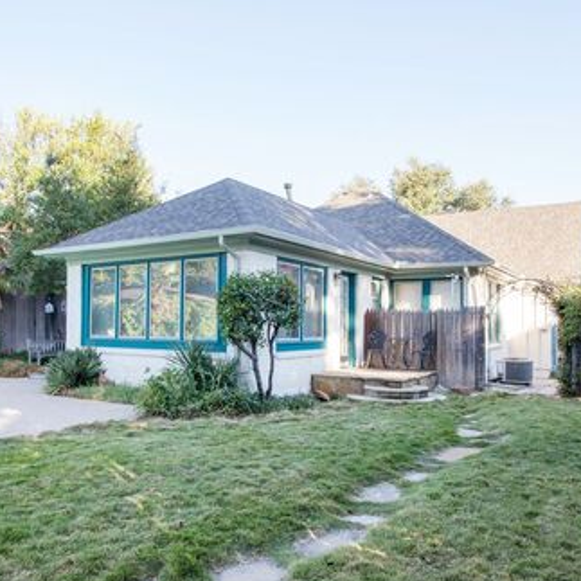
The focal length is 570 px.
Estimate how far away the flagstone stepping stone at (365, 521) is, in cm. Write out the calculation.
Edge pixels: (342, 520), (384, 520)
Real size ≈ 30.5 cm
Size in the image = 384 - 342 = 42 px
Distance from the camera = focal length × real size / size in the image = 570 × 30.5 / 42 = 413.9 cm
